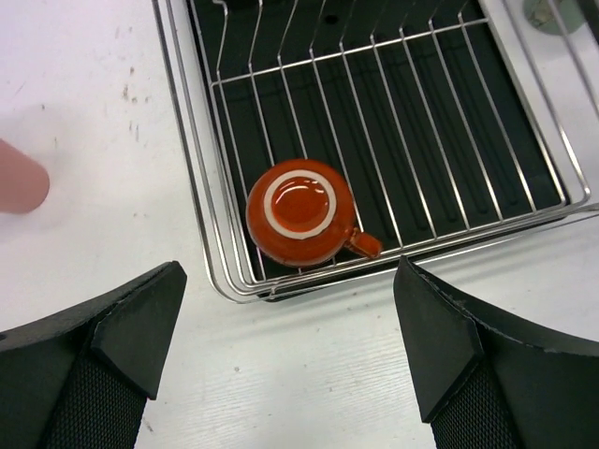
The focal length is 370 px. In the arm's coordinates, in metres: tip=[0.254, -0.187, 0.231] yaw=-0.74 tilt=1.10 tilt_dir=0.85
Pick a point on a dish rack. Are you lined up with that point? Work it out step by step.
Dish rack: pixel (400, 94)
Going straight down, the gripper lands at: (300, 307)
Error right in the image: about 0.101 m
Error up in the image: about 0.213 m
Image right, in the arm's axes = (cos(yaw), sin(yaw)) = (cos(-0.74), sin(-0.74)) = (0.738, -0.674)
Image up, in the arm's axes = (-sin(yaw), cos(yaw)) = (0.674, 0.738)
Move = error right * image right + error up * image up = 0.101 * (0.738, -0.674) + 0.213 * (0.674, 0.738) = (0.218, 0.089) m
Target = tip + move = (0.254, -0.187) + (0.218, 0.089) = (0.472, -0.098) m
Length of the move = sqrt(0.218^2 + 0.089^2) = 0.235 m
Lined up (within 0.02 m)? 0.235 >= 0.02, so no
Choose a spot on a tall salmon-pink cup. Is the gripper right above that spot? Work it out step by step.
Tall salmon-pink cup: pixel (23, 178)
Going straight down, the gripper lands at: (300, 307)
Error right in the image: about -0.266 m
Error up in the image: about 0.118 m
Image right, in the arm's axes = (cos(yaw), sin(yaw)) = (cos(-0.74), sin(-0.74)) = (0.738, -0.674)
Image up, in the arm's axes = (-sin(yaw), cos(yaw)) = (0.674, 0.738)
Move = error right * image right + error up * image up = -0.266 * (0.738, -0.674) + 0.118 * (0.674, 0.738) = (-0.117, 0.266) m
Target = tip + move = (0.254, -0.187) + (-0.117, 0.266) = (0.137, 0.079) m
Length of the move = sqrt((-0.117)^2 + 0.266^2) = 0.291 m
Lined up (within 0.02 m)? 0.291 >= 0.02, so no
